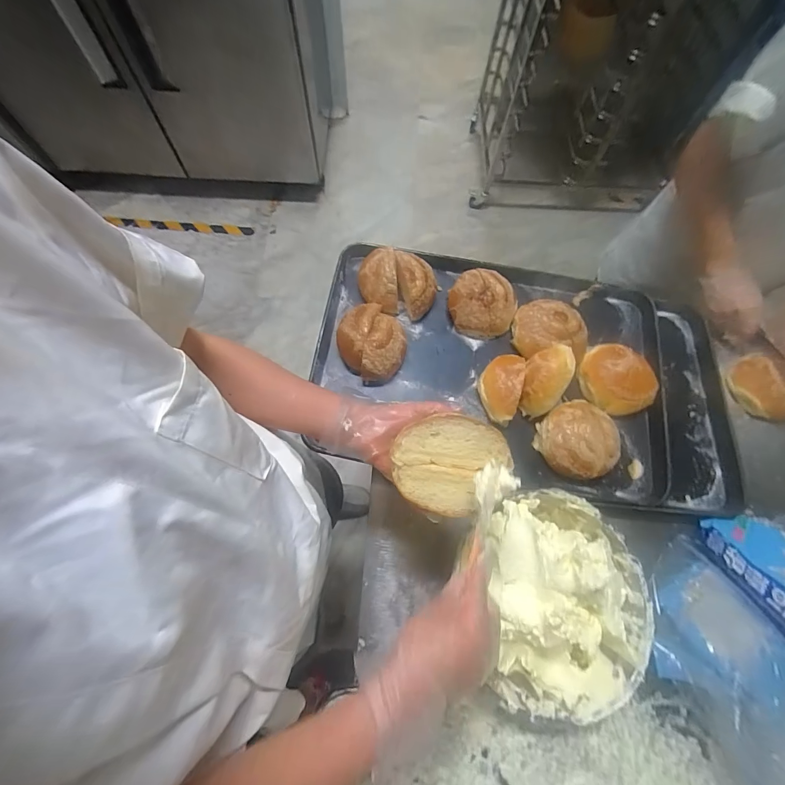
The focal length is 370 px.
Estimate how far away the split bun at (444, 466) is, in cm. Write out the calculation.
Edge pixels: (391, 465), (513, 465)
Actual span ≈ 14.1 cm
Span in pixels = 513 - 391 = 122 px
Distance = focal length × actual span / span in pixels = 370 × 14.1 / 122 = 42.8 cm
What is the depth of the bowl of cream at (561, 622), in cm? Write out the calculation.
Edge pixels: (568, 492), (568, 724)
Actual span ≈ 30.7 cm
Span in pixels = 724 - 492 = 232 px
Distance = focal length × actual span / span in pixels = 370 × 30.7 / 232 = 49.0 cm
